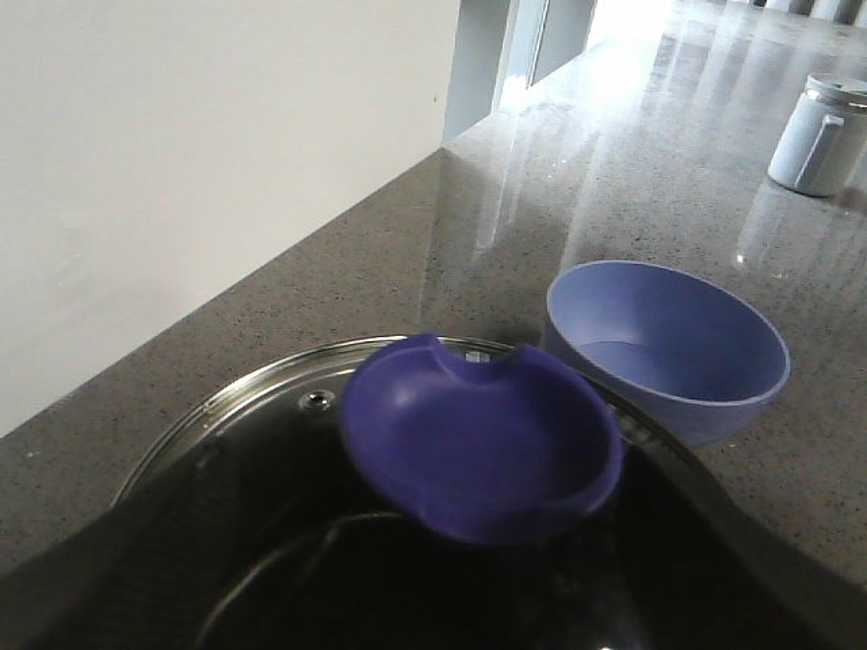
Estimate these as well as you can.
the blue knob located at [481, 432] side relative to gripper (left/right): Right
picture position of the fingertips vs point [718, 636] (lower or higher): Higher
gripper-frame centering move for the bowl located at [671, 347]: Right by 178 mm, down by 134 mm
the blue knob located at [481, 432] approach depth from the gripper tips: 36 mm
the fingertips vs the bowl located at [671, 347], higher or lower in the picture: Lower
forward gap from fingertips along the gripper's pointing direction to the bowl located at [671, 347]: 347 mm
